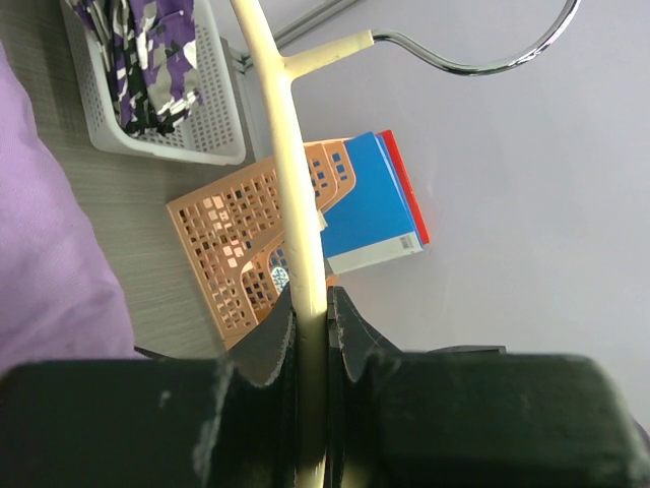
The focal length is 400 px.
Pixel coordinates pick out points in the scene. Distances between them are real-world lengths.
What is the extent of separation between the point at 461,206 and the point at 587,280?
0.27 meters

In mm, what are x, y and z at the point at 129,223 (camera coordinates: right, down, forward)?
(-299, -35, 604)

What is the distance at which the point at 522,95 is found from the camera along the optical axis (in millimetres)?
755

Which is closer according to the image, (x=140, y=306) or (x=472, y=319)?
(x=140, y=306)

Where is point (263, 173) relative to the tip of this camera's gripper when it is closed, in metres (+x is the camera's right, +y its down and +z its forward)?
(-0.087, -0.124, 0.429)

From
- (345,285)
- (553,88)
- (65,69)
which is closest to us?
(65,69)

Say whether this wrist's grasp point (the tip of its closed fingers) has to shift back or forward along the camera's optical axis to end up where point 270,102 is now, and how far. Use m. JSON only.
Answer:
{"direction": "back", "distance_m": 0.030}

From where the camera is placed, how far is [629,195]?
0.69 metres

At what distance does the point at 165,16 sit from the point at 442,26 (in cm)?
54.1

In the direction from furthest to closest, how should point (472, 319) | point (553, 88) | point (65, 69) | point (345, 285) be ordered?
1. point (345, 285)
2. point (472, 319)
3. point (553, 88)
4. point (65, 69)

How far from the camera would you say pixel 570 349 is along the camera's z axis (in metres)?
0.75

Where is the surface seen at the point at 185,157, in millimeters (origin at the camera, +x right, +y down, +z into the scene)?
(-210, -133, 594)

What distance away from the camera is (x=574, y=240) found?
0.73 m

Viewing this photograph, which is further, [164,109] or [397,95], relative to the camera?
[397,95]

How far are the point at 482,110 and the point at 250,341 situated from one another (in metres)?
0.82

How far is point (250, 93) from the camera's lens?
40.29 inches

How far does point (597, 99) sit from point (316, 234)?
798 millimetres

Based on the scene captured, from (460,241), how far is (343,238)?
248mm

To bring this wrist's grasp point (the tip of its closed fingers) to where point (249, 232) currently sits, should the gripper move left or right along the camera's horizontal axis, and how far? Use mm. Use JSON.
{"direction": "left", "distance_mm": 116}

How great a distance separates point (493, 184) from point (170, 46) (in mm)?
630

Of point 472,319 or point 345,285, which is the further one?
point 345,285

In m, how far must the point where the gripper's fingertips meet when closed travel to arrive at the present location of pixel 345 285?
0.82

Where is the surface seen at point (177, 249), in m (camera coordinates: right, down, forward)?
(-0.251, 0.006, 0.671)

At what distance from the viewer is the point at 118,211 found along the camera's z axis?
0.59 m

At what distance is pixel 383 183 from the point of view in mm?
722

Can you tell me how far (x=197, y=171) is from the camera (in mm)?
757

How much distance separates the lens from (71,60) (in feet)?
1.93
